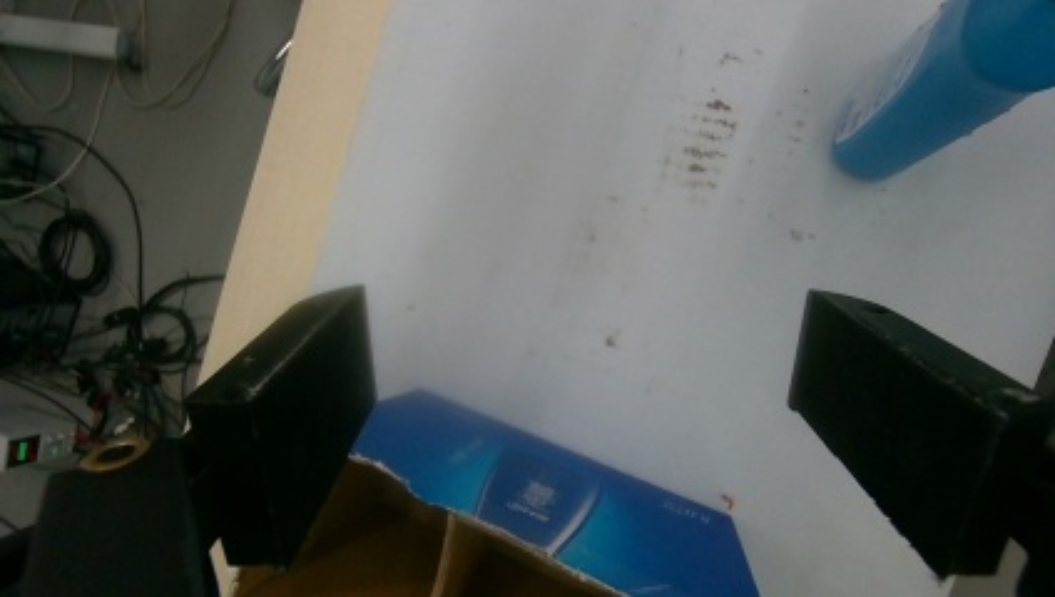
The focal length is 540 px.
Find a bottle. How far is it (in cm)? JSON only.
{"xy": [946, 80], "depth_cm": 22.3}
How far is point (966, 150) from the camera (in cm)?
33.8
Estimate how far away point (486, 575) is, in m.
0.37
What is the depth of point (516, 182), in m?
0.40
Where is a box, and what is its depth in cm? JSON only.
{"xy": [548, 496], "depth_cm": 29.8}
